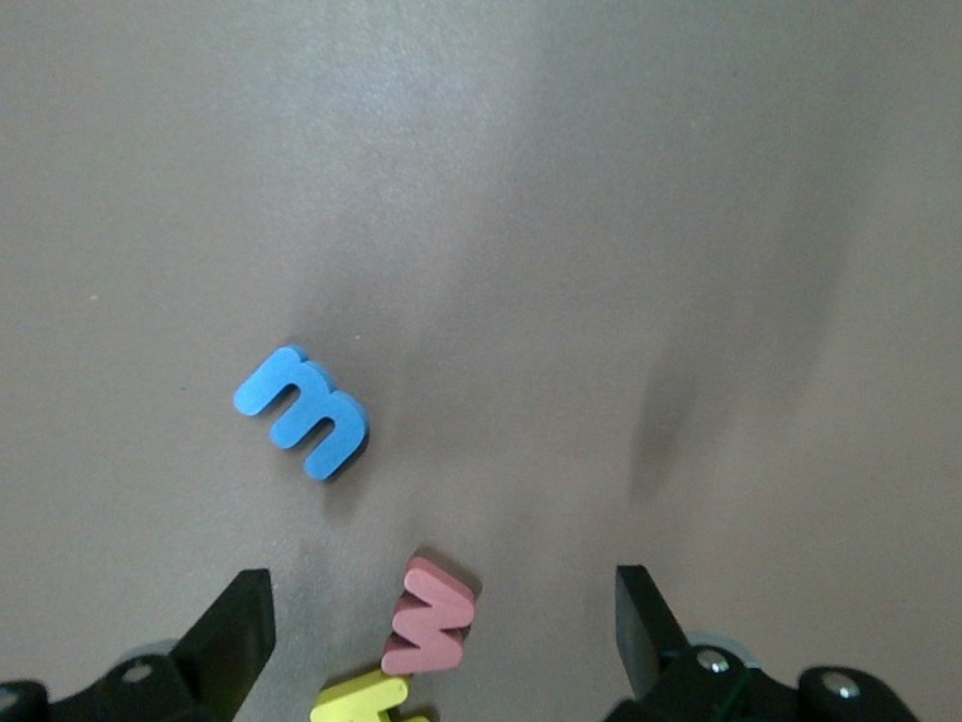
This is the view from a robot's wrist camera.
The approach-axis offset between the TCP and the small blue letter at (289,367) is 1.0 cm.
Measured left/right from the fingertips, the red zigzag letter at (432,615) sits 0.5 cm left.
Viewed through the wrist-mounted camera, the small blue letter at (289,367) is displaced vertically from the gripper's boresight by 5.8 cm up.
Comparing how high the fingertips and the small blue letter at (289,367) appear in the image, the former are lower.
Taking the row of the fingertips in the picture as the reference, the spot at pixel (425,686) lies below it.
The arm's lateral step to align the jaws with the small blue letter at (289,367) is 4.5 cm left.
